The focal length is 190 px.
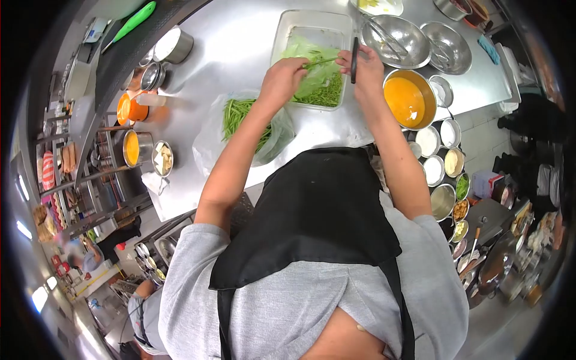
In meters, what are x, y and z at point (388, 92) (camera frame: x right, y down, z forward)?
(0.308, -0.296, 0.484)

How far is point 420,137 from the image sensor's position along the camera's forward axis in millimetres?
545

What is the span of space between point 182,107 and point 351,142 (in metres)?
0.750

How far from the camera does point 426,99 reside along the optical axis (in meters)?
0.445

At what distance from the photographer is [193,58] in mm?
622

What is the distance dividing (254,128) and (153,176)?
81.1 centimetres

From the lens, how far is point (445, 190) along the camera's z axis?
2.067 ft

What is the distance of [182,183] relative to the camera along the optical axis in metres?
0.800

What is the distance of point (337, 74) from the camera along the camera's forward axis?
1.797ft

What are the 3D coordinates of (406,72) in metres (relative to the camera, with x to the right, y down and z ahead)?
(0.391, -0.384, 0.458)

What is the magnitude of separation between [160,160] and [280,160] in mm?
582

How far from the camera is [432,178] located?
600mm

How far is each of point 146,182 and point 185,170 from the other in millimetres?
313

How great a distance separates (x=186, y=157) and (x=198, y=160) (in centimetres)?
33.6

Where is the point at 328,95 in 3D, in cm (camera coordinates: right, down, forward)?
(12.1, -29.7, 56.1)

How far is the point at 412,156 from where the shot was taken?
0.319 m

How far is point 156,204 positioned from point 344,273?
1094mm

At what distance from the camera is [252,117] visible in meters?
0.354
